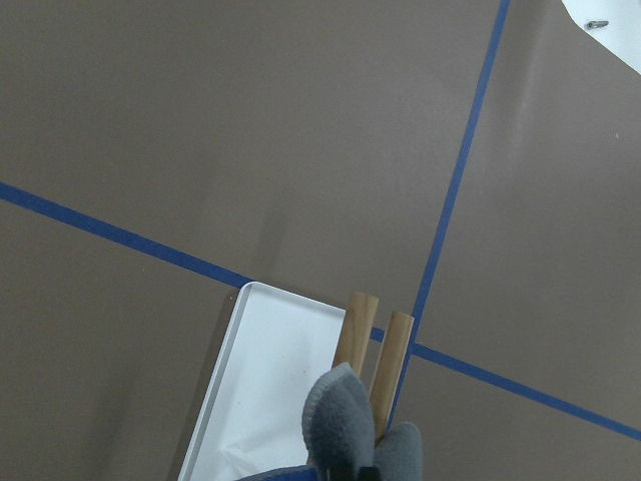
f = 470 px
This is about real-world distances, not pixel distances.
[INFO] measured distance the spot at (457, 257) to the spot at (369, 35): 212 mm
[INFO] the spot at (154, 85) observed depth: 334 mm
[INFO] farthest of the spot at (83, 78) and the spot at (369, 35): the spot at (369, 35)
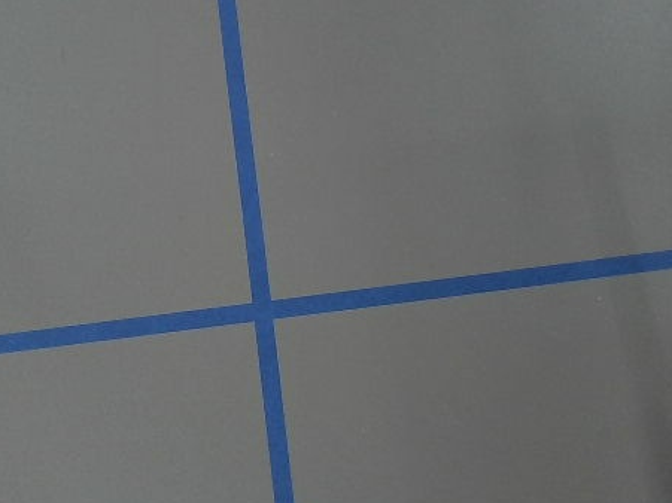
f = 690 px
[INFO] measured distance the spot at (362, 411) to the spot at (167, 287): 122 mm
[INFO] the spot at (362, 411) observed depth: 364 mm
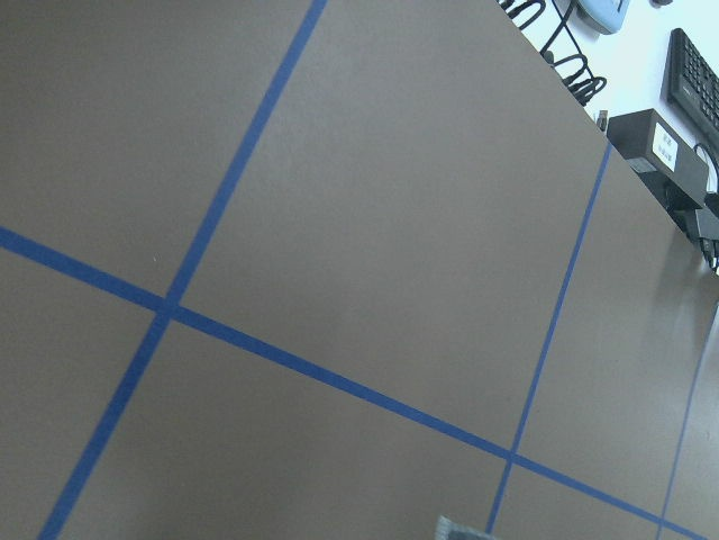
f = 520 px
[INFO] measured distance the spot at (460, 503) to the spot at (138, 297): 357 mm
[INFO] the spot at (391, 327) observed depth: 444 mm
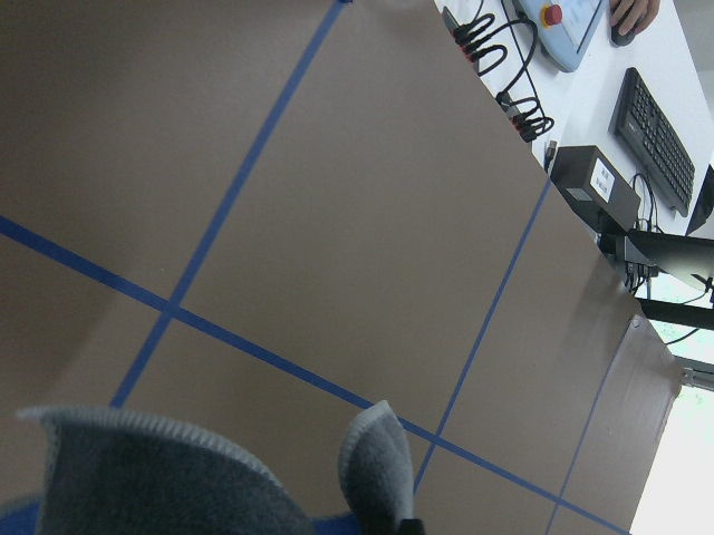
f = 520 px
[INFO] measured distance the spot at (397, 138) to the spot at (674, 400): 1119 mm
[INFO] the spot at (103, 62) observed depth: 361 mm
